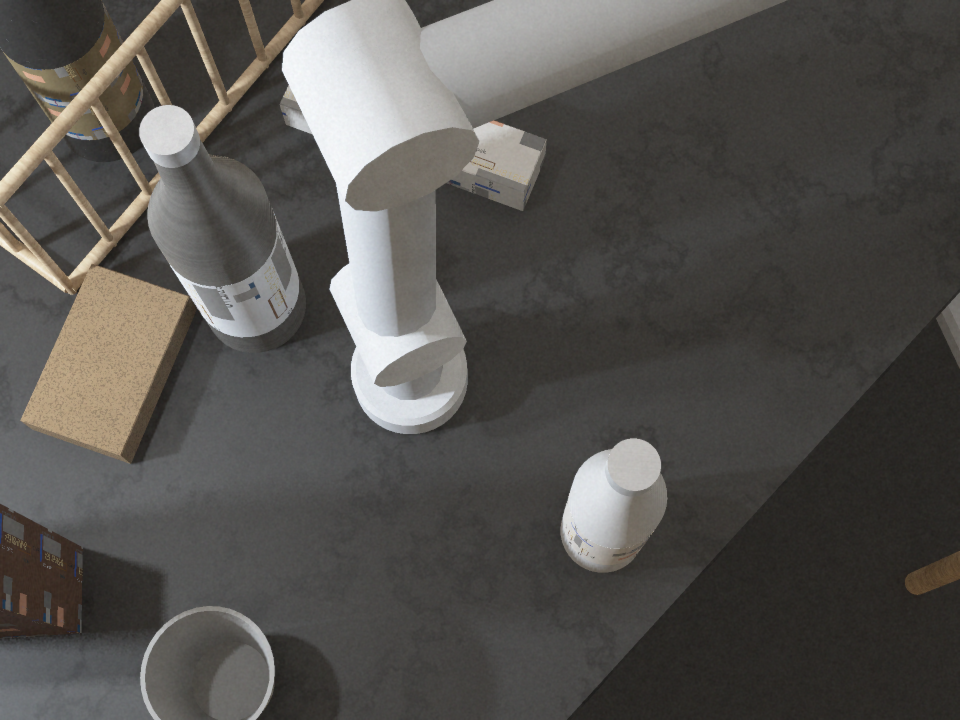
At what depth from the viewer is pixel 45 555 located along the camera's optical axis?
90.5 centimetres

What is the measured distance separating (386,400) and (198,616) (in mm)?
200

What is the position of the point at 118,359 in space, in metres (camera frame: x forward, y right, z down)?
(1.002, -0.263, 0.000)

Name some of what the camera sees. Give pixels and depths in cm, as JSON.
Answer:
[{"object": "bottle", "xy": [614, 506], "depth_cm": 81.9}, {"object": "cup", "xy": [208, 667], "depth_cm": 96.5}]

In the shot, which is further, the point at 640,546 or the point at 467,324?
the point at 467,324

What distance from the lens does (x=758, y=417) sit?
1017mm

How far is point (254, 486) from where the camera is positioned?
100.5 cm

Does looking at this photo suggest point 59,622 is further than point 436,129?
Yes

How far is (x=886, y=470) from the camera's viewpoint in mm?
1732

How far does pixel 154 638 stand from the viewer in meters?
0.89

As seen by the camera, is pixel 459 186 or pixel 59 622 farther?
pixel 459 186

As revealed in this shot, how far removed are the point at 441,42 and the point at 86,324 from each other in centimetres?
50.8

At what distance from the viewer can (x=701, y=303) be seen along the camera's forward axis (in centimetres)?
104.2

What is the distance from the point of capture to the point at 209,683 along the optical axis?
3.156 feet

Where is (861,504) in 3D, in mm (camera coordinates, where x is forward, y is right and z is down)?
(1720, 476, 180)

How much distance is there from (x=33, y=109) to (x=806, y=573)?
107.2 cm

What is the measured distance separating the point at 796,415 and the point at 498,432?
0.723 ft

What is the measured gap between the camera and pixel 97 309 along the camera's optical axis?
3.324 feet
